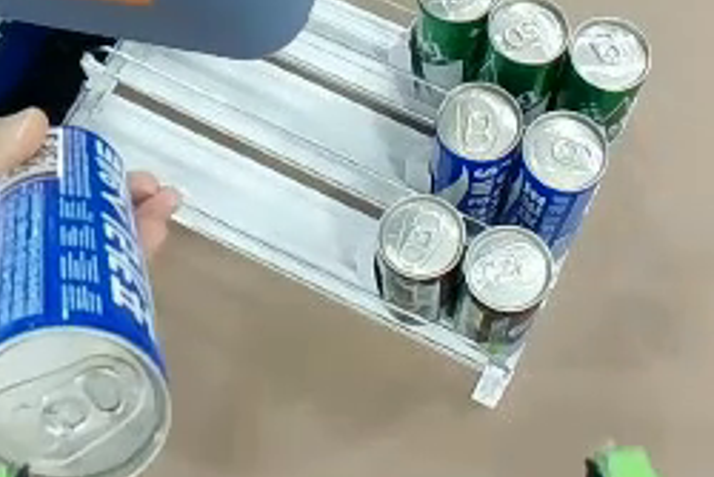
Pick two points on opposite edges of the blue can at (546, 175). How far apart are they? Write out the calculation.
Physical size ≈ 4.7 cm
Opposite edges: (520, 164), (593, 196)
Size in pixels = √((593 - 520)² + (196 - 164)²) = 80 px
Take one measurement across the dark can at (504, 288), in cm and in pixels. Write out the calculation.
Physical size ≈ 4.8 cm
Opposite edges: (465, 269), (539, 306)
Size in pixels = √((539 - 465)² + (306 - 269)²) = 83 px
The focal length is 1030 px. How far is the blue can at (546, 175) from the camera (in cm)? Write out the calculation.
Depth = focal length × physical size / size in pixels = 1030 × 4.7 / 80 = 60.5 cm
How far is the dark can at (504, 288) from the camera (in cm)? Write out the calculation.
Depth = focal length × physical size / size in pixels = 1030 × 4.8 / 83 = 59.6 cm
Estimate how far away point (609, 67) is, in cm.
60.6
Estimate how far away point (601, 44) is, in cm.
61.1
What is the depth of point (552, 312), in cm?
69.1
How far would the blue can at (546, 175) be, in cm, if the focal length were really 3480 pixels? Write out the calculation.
Depth = focal length × physical size / size in pixels = 3480 × 4.7 / 80 = 204.4 cm
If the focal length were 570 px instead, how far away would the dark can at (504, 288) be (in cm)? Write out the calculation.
Depth = focal length × physical size / size in pixels = 570 × 4.8 / 83 = 33.0 cm
